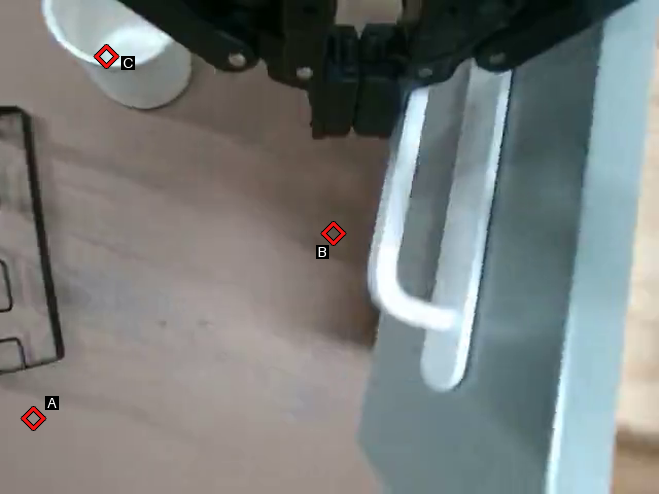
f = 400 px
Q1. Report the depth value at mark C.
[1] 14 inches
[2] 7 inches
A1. 1

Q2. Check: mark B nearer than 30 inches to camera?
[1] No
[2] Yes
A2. 2

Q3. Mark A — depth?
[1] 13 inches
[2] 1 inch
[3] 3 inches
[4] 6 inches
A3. 1

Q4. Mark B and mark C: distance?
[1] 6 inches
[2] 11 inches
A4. 2

